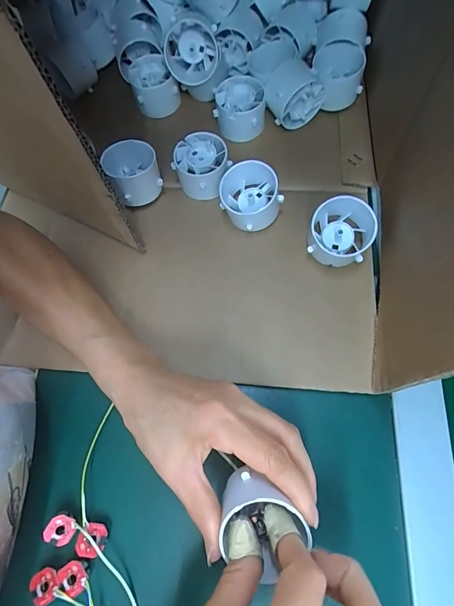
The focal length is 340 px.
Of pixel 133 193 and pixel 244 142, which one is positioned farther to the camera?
pixel 244 142

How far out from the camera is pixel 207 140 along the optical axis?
29.9 centimetres

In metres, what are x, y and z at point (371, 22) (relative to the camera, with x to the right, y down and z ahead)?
(0.138, -0.268, 0.320)

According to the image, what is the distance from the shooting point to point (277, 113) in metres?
0.327

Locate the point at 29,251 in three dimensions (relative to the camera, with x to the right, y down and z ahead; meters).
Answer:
(-0.152, -0.039, 0.258)

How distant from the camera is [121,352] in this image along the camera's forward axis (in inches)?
9.15

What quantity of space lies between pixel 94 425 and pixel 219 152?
254mm

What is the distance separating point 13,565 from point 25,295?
0.651 ft

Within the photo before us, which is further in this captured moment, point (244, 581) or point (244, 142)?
point (244, 142)

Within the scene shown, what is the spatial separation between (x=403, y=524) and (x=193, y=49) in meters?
0.424

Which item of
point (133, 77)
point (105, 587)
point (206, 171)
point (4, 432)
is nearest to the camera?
point (4, 432)

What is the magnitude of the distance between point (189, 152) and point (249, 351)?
0.186 meters

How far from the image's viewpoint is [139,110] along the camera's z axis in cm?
35.1

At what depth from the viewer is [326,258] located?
0.935ft

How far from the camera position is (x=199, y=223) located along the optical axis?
316mm

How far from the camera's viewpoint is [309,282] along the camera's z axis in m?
0.294

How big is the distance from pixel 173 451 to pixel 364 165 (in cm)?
29.8

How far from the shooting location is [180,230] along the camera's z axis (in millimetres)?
317

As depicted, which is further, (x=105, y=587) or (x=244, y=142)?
(x=244, y=142)

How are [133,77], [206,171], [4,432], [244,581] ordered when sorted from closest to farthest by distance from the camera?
[244,581]
[4,432]
[206,171]
[133,77]

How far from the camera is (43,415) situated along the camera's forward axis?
277mm

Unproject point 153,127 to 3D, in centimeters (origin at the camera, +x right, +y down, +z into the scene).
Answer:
(-8.0, -19.2, 36.7)

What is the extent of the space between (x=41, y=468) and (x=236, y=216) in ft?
0.825
